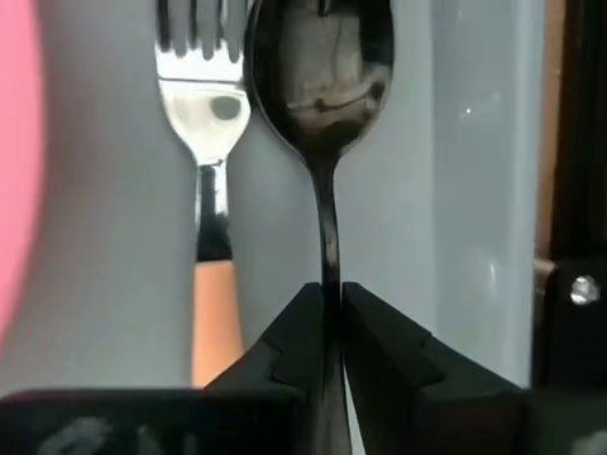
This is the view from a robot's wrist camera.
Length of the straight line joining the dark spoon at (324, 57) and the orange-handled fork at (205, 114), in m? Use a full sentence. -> The distance of the dark spoon at (324, 57) from the orange-handled fork at (205, 114) is about 0.031 meters.
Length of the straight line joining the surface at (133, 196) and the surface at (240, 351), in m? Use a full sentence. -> The distance of the surface at (133, 196) from the surface at (240, 351) is about 0.049 meters.
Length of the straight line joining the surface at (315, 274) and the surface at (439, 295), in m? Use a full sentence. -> The distance of the surface at (315, 274) from the surface at (439, 295) is about 0.043 meters.
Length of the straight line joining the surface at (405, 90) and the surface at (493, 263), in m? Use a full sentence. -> The distance of the surface at (405, 90) from the surface at (493, 263) is about 0.056 meters.
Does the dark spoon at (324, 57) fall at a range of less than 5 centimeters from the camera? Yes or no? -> No
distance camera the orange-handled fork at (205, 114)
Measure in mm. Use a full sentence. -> The distance from the camera to the orange-handled fork at (205, 114) is 94 millimeters.
